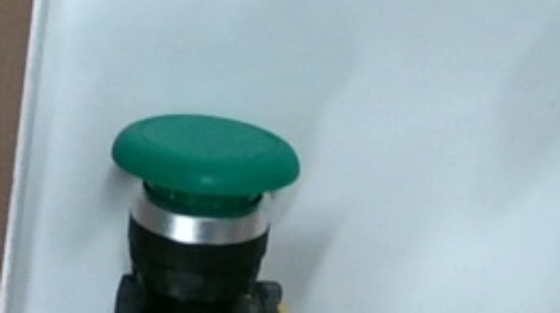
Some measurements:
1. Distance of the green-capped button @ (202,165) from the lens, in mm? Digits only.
160
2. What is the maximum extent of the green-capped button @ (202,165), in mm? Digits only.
36
